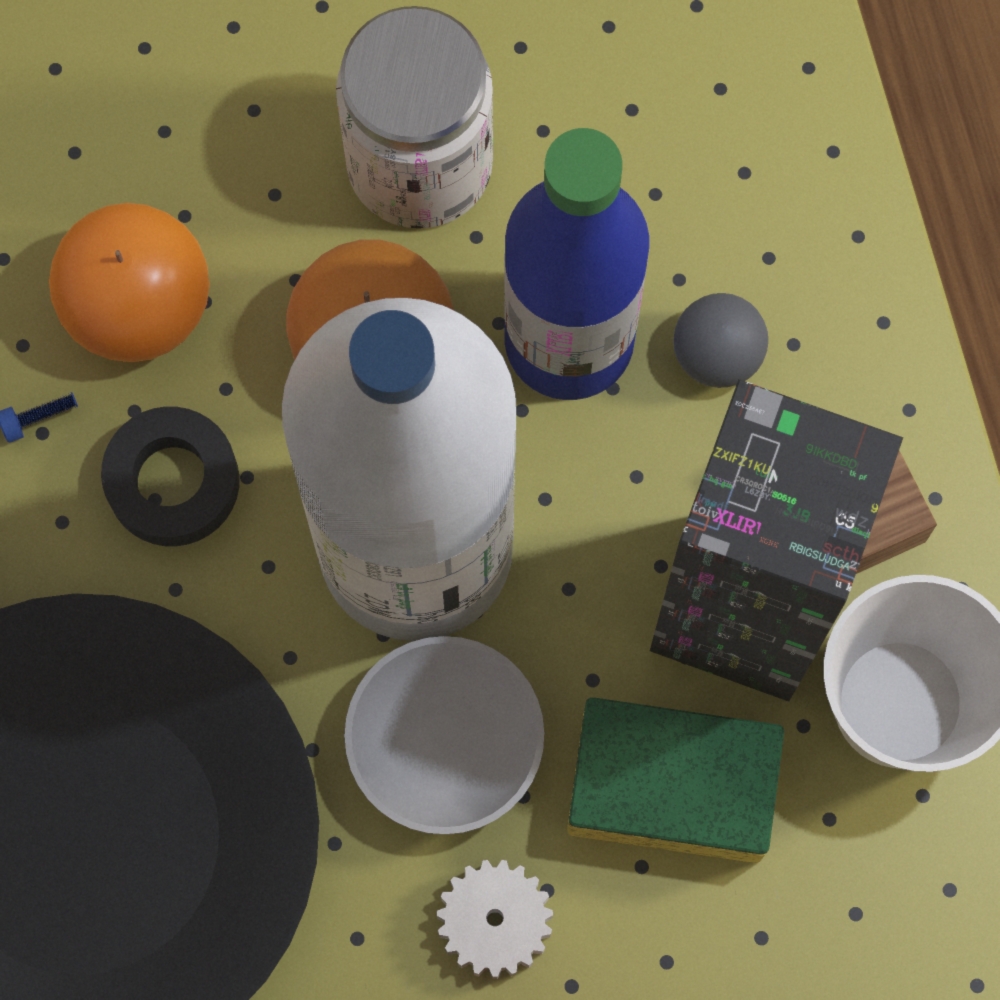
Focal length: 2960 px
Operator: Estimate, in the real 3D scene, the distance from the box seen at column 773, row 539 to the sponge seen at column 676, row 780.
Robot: about 0.2 meters
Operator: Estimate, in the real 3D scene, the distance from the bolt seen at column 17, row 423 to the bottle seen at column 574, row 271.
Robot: about 0.3 meters
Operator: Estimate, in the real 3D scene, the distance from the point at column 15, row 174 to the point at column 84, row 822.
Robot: about 0.3 meters
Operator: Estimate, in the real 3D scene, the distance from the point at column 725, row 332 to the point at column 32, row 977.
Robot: about 0.4 meters
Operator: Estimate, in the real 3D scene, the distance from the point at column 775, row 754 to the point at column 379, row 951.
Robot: about 0.2 meters
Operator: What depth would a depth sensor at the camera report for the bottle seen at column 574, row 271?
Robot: about 1.2 meters
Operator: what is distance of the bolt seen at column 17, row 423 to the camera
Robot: about 1.3 meters
